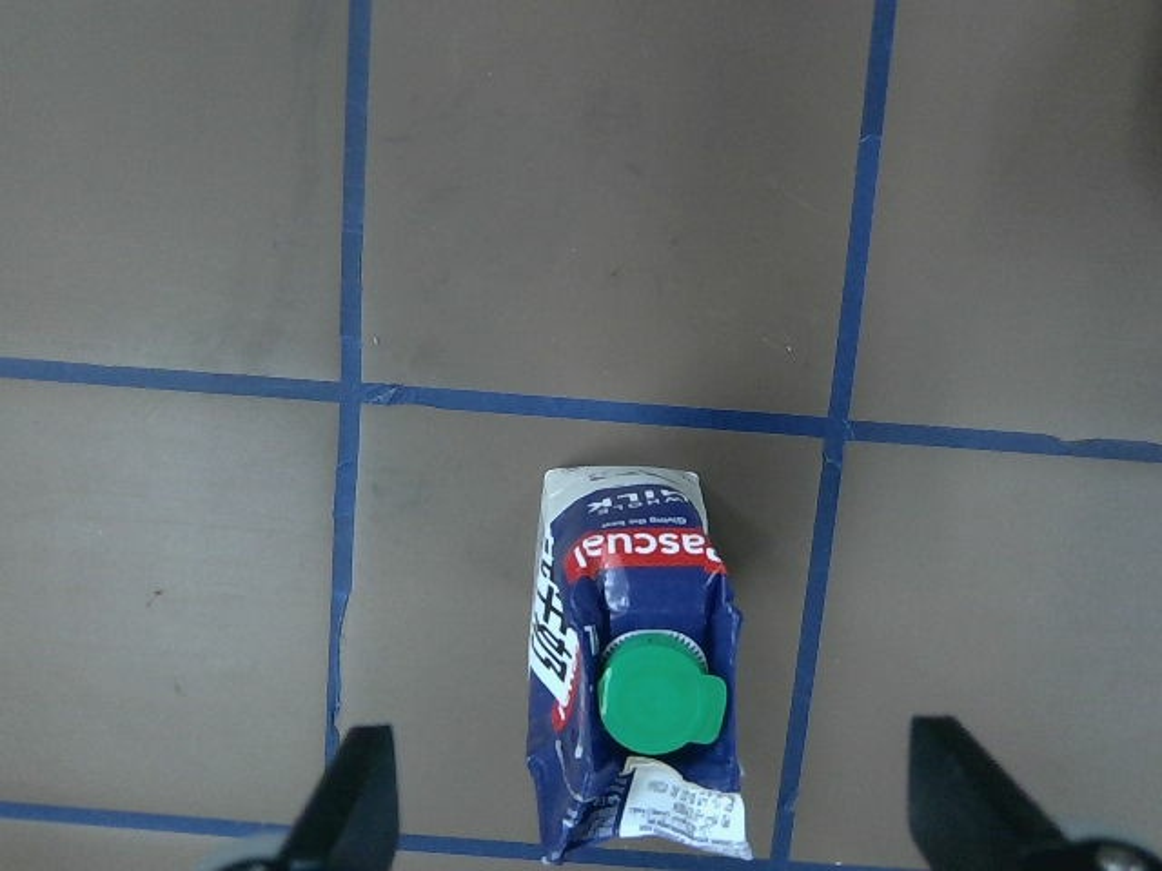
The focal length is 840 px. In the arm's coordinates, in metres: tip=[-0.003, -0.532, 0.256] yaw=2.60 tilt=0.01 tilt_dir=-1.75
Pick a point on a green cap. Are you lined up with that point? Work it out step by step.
Green cap: at (659, 703)
Where the gripper would land: (628, 611)
Gap right in the picture ≈ 0.007 m
Gap up in the picture ≈ -0.021 m
Picture right, in the arm's axes = (cos(yaw), sin(yaw)) = (cos(2.60), sin(2.60)) = (-0.857, 0.516)
Picture up, in the arm's axes = (-sin(yaw), cos(yaw)) = (-0.516, -0.857)
Move = gap right × picture right + gap up × picture up = 0.007 × (-0.857, 0.516) + (-0.021) × (-0.516, -0.857) = (0.005, 0.022) m
New position = tip + move = (-0.003, -0.532) + (0.005, 0.022) = (0.002, -0.510) m
Length of the move = √(0.005² + 0.022²) = 0.023 m
Lined up (within 0.02 m)? 0.023 ≥ 0.02, so no
